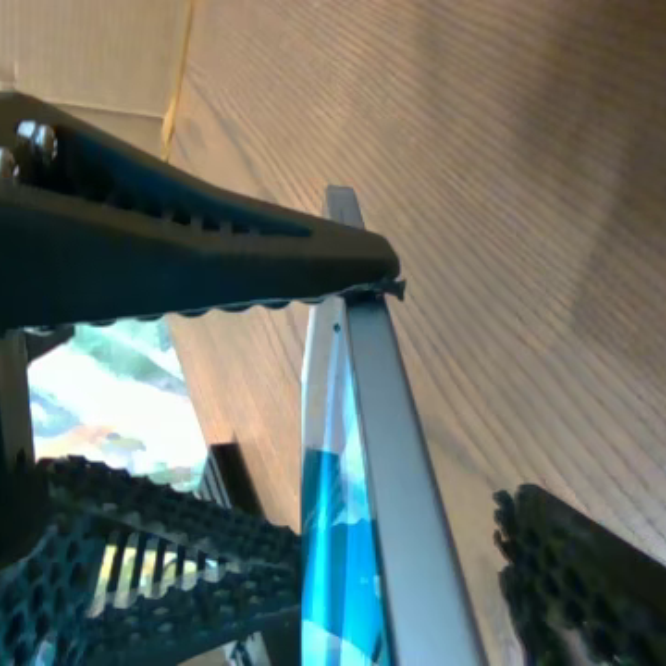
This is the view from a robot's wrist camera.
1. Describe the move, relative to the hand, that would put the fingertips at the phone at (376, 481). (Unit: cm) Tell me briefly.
Estimate: 1.1 cm right, 3.1 cm up and 2.2 cm back.
